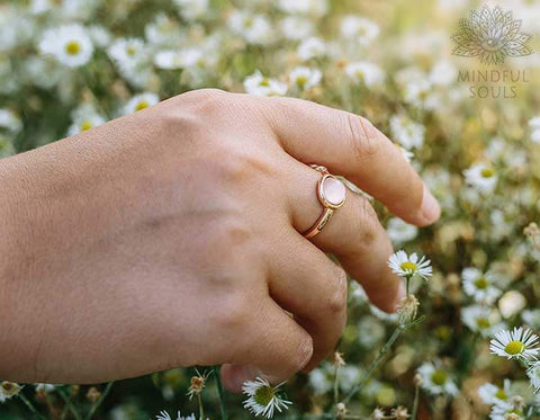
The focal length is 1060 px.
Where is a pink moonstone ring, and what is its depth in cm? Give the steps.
Position in the image: (326, 198)
Edges: (314, 235), (332, 175)
Span in the image = sqrt((332 - 314)^2 + (235 - 175)^2) = 63 px
Real span: about 1.9 cm
Distance from the camera = focal length * real span / span in the image = 1060 * 1.9 / 63 = 32.0 cm
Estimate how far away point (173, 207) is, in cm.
30.5
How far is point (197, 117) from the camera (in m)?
0.322
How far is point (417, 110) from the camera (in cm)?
47.5
